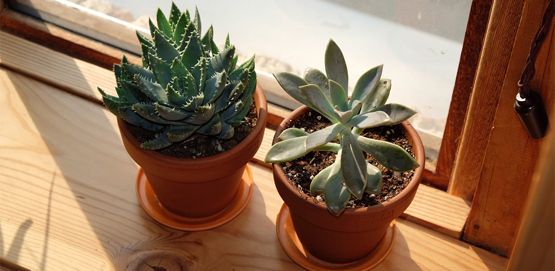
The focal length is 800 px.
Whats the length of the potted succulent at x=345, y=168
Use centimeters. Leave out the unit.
15.6
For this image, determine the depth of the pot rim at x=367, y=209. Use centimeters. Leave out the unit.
54.6
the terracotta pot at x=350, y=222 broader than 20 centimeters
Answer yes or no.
no
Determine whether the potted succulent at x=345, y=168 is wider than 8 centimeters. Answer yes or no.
yes
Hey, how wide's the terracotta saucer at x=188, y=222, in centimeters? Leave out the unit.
8.4
